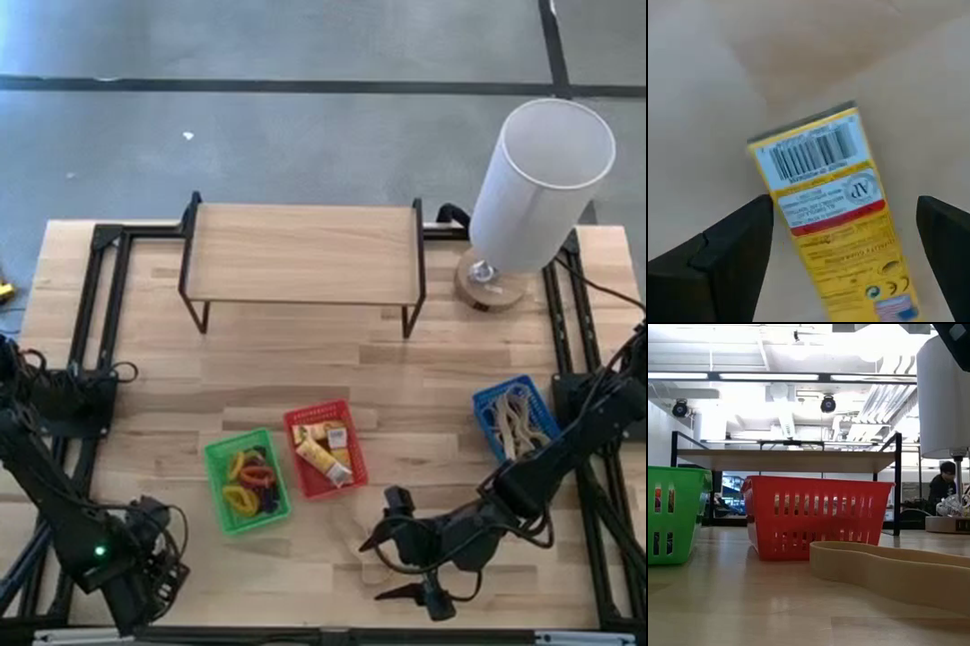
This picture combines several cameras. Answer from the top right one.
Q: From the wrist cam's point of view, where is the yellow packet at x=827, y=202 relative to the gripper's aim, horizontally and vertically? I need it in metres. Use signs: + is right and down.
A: -0.006, -0.009
